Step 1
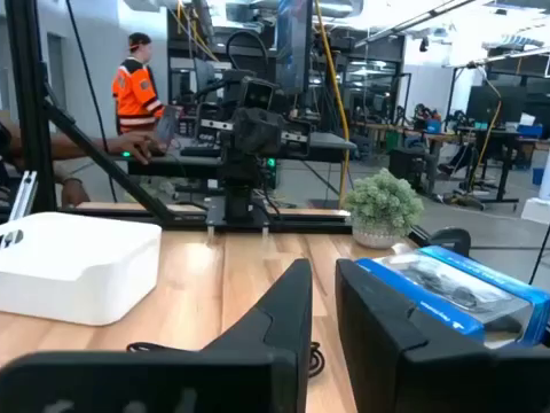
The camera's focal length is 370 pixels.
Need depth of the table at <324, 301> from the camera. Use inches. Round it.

The table at <324, 301> has a depth from the camera of 20 in.

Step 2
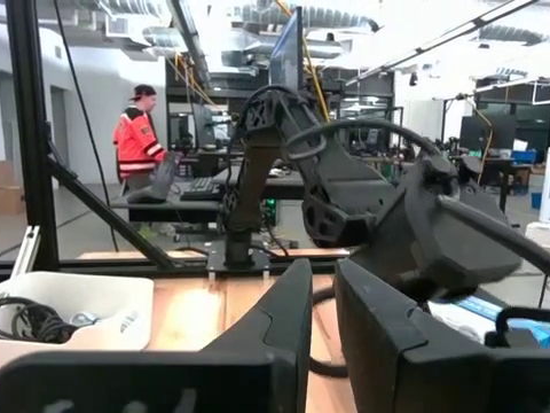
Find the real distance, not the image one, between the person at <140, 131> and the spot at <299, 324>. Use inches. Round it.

The direct distance between the person at <140, 131> and the spot at <299, 324> works out to 153 in.

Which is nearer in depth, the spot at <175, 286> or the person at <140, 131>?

In the depth comparison of the spot at <175, 286> and the person at <140, 131>, the closer one is the spot at <175, 286>.

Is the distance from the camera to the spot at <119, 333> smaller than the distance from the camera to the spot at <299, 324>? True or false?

False

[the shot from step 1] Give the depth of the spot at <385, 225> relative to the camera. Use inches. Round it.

The distance from the camera to the spot at <385, 225> comes out to 26 in.

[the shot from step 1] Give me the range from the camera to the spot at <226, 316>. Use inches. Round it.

The spot at <226, 316> has a depth from the camera of 18 in.

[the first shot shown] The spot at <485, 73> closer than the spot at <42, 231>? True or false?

False

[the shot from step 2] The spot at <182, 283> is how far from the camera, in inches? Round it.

The depth of the spot at <182, 283> is 28 in.

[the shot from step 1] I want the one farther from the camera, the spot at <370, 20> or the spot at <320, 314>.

Out of the spot at <370, 20> and the spot at <320, 314>, the one further from the camera is the spot at <370, 20>.

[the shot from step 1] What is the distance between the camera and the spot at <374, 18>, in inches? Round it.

The estimated depth of the spot at <374, 18> from the camera is 192 in.

